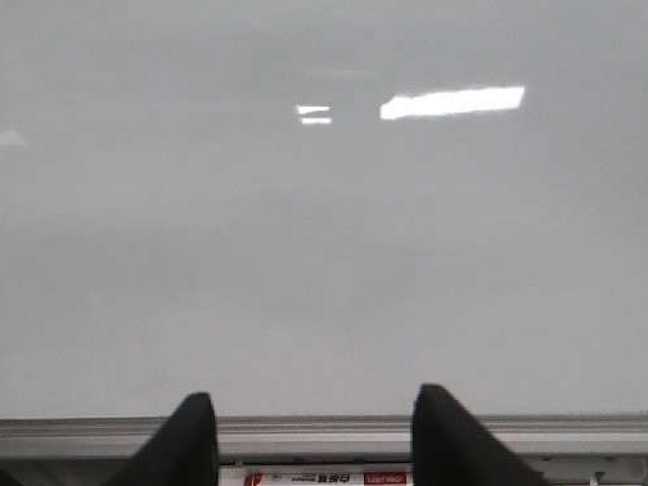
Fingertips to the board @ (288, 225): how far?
153 millimeters
